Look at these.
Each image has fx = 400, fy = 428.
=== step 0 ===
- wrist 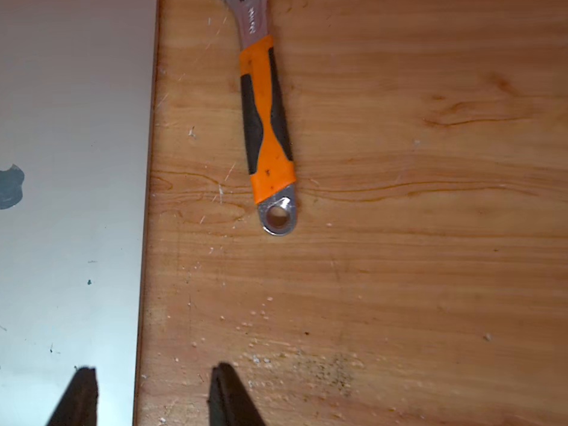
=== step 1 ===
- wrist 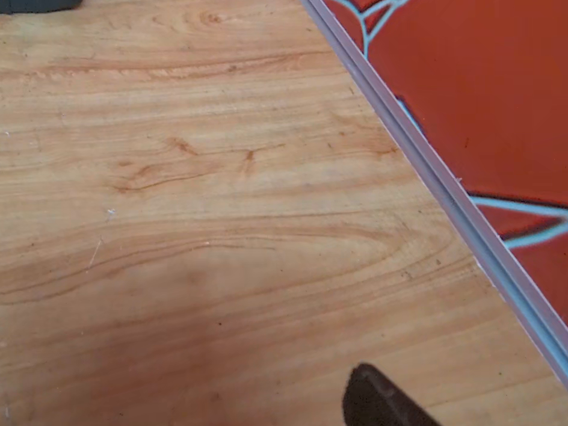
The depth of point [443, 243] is 10.3 in.
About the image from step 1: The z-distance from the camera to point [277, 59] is 11.8 in.
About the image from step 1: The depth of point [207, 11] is 12.0 in.
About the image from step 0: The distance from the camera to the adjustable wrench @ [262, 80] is 10.3 in.
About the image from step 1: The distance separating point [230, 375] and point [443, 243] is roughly 5.6 in.
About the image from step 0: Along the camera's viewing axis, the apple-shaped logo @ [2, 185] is 10.1 in out.
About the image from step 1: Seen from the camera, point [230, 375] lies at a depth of 7.0 in.
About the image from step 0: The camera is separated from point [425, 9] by 11.1 in.
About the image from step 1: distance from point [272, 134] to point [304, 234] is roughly 2.6 in
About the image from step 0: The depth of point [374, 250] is 11.0 in.
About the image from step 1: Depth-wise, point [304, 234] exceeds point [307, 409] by 1.7 in.
